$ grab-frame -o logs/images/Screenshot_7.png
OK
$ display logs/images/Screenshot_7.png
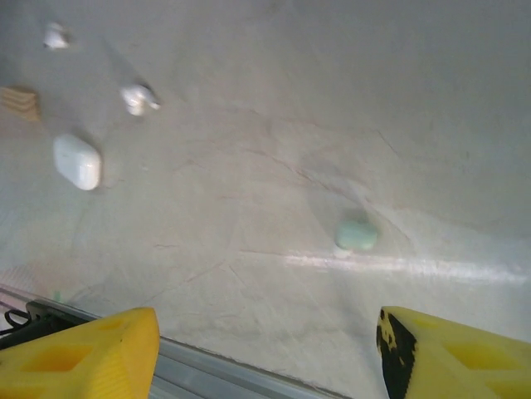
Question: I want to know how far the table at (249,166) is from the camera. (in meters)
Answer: 0.210m

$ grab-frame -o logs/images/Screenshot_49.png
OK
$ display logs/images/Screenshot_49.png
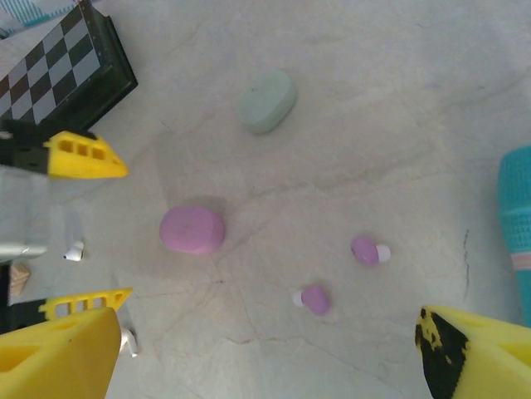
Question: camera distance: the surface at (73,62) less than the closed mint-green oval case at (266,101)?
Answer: no

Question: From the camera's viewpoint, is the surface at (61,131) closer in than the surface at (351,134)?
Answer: yes

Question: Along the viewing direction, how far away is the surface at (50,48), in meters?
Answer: 0.470m

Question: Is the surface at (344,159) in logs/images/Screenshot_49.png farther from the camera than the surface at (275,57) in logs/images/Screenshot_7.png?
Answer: yes

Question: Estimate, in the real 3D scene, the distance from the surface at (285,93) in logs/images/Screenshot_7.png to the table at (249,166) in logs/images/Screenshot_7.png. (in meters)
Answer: 0.051m

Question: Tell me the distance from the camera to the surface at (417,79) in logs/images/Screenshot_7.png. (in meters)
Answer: 0.146m

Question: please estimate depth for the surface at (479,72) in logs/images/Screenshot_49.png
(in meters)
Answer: 0.244m

